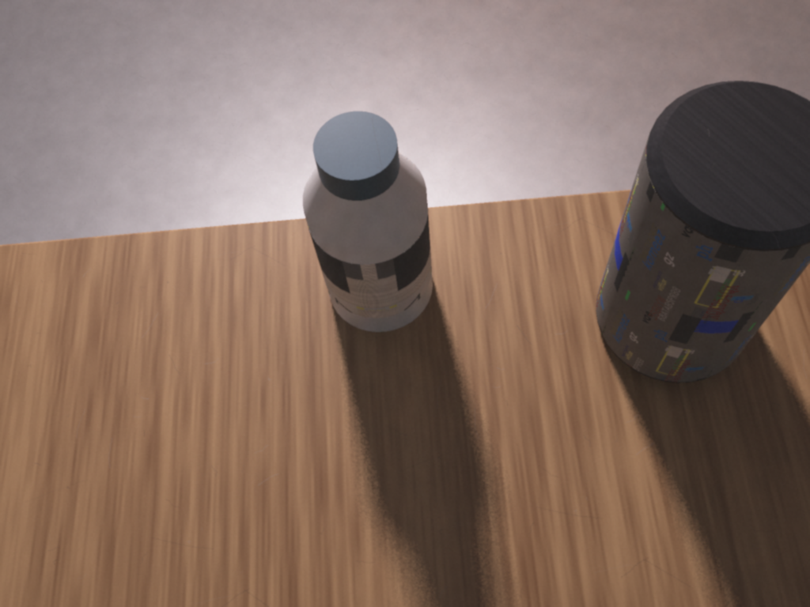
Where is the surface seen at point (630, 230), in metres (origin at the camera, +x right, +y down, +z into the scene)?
(0.081, -0.026, 0.300)

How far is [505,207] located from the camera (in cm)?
40.6

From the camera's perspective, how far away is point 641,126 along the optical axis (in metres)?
1.540

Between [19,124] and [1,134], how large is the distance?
0.039m

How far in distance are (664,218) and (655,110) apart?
138.0cm

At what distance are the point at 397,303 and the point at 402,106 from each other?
129.0 centimetres

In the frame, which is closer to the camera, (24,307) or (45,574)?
(45,574)

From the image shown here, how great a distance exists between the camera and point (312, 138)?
1.573m

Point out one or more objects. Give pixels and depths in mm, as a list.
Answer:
- bottle (369, 223): 308 mm

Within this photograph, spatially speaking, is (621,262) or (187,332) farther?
(187,332)

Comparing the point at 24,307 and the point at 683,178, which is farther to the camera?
the point at 24,307

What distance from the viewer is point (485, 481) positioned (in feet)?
1.142

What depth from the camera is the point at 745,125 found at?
0.272 m

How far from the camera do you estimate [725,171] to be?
264 mm

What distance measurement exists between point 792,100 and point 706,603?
0.617 feet

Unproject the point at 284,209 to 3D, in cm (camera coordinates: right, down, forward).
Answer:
(-21.6, -16.8, 150.6)

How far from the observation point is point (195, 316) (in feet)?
1.280

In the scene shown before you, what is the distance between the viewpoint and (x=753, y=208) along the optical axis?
10.15 inches
